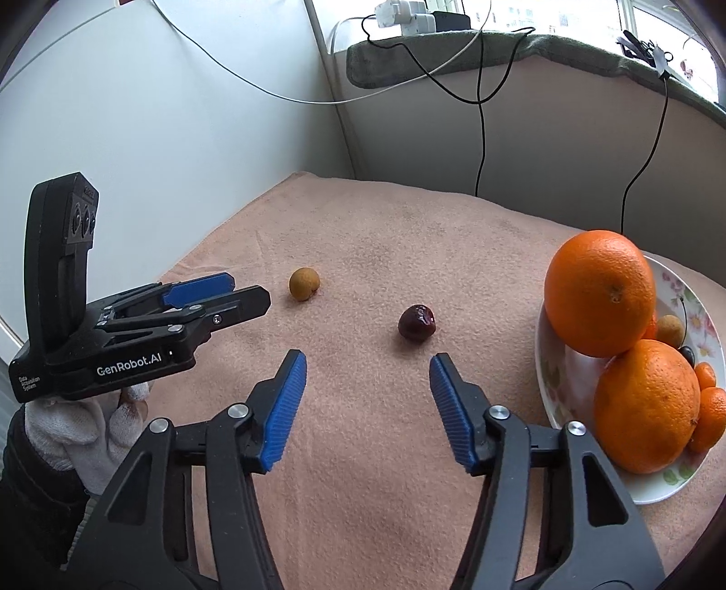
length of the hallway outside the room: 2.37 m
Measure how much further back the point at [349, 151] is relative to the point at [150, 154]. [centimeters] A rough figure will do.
approximately 28 cm
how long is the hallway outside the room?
2.37 m
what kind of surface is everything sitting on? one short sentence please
it's all on a surface covered with a soft pinkish-beige cloth.
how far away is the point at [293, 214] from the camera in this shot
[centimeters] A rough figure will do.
approximately 34 cm
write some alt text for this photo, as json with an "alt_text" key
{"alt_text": "two black grippers with blue pads over a cloth-covered surface, with small round items and a plate of fruit"}
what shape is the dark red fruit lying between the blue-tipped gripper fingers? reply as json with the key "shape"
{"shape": "round"}
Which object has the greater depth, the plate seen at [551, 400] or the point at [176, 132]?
the point at [176, 132]
